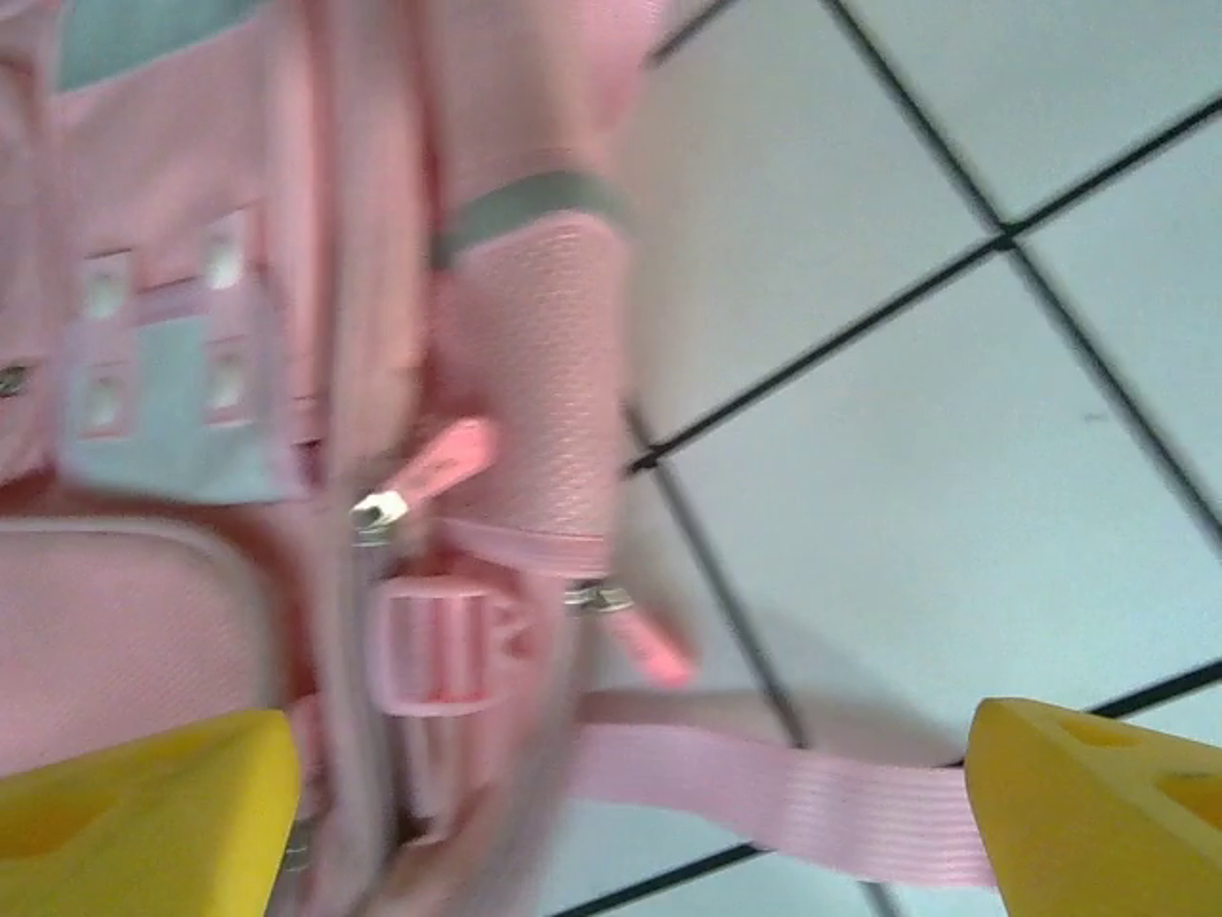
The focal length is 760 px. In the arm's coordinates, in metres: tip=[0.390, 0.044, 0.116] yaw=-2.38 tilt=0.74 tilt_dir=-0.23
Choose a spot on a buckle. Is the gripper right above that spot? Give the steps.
Buckle: at (440, 650)
Spot straight below the gripper: (813, 653)
Gap right in the picture ≈ -0.079 m
Gap up in the picture ≈ 0.002 m
Picture right, in the arm's axes = (cos(yaw), sin(yaw)) = (cos(-2.38), sin(-2.38)) = (-0.724, -0.690)
Picture up, in the arm's axes = (-sin(yaw), cos(yaw)) = (0.690, -0.724)
Move = gap right × picture right + gap up × picture up = -0.079 × (-0.724, -0.690) + 0.002 × (0.690, -0.724) = (0.059, 0.053) m
New position = tip + move = (0.390, 0.044) + (0.059, 0.053) = (0.449, 0.097) m
Length of the move = √(0.059² + 0.053²) = 0.079 m
Lined up (within 0.02 m)? 0.079 ≥ 0.02, so no
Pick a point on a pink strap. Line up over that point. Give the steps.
Pink strap: at (802, 784)
Spot straight below the gripper: (813, 653)
Gap right in the picture ≈ -0.002 m
Gap up in the picture ≈ -0.030 m
Picture right, in the arm's axes = (cos(yaw), sin(yaw)) = (cos(-2.38), sin(-2.38)) = (-0.724, -0.690)
Picture up, in the arm's axes = (-sin(yaw), cos(yaw)) = (0.690, -0.724)
Move = gap right × picture right + gap up × picture up = -0.002 × (-0.724, -0.690) + (-0.030) × (0.690, -0.724) = (-0.019, 0.023) m
New position = tip + move = (0.390, 0.044) + (-0.019, 0.023) = (0.371, 0.067) m
Length of the move = √((-0.019)² + 0.023²) = 0.030 m
Lined up to begin with (within 0.02 m)? 0.030 ≥ 0.02, so no
